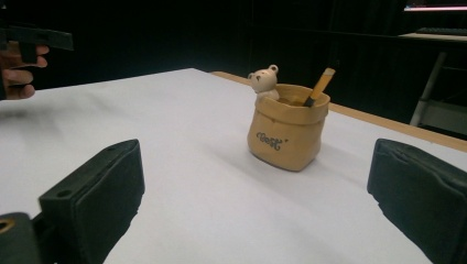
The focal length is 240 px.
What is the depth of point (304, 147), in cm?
25.0
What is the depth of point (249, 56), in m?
1.658
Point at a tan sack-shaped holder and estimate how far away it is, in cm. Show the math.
Pixel: (285, 128)
Edge pixels: (253, 118), (320, 134)
Apparent size = sqrt((320 - 253)^2 + (134 - 118)^2) = 69 px
Real size: about 7.4 cm
Distance from the camera = focal length * real size / apparent size = 240 * 7.4 / 69 = 25.7 cm
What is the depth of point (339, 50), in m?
1.596
